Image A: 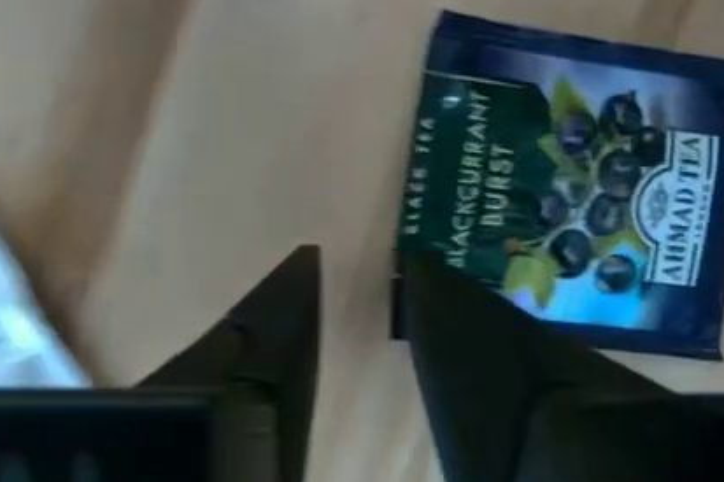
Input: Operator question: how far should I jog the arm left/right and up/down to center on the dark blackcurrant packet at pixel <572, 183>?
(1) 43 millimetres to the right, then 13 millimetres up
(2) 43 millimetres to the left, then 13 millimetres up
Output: 1
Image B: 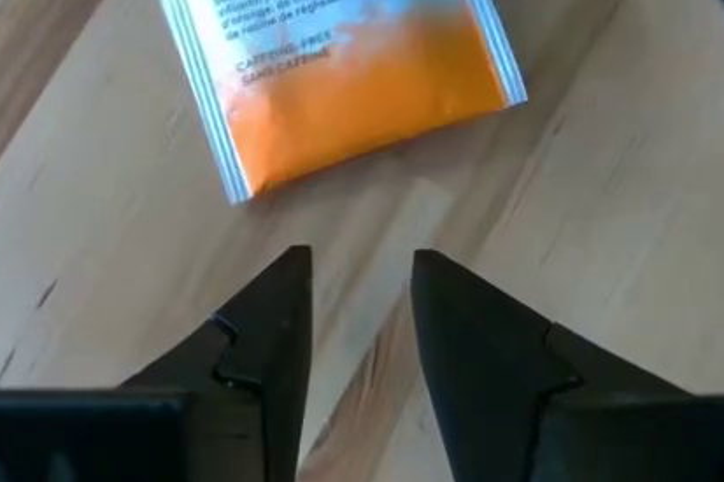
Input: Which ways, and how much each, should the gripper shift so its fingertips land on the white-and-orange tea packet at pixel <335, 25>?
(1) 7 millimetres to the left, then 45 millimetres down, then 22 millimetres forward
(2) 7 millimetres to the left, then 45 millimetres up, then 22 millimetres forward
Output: 2
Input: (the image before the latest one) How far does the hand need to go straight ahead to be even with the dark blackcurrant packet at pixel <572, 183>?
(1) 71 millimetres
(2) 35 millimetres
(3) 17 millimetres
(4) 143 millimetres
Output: 3
